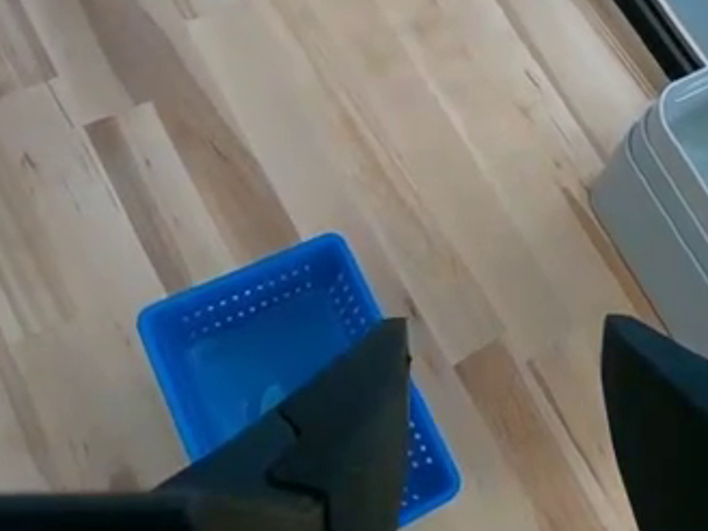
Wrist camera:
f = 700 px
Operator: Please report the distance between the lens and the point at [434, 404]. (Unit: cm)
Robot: About 43.8 centimeters.
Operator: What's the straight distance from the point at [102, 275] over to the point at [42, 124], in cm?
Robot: About 11.2 centimeters.
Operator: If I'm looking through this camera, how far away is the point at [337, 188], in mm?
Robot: About 477 millimeters.
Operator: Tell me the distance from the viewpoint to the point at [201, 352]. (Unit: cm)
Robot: About 43.3 centimeters.
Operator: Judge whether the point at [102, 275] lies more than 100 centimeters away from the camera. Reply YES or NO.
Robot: NO.
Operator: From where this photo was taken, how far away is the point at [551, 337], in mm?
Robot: About 457 millimeters.
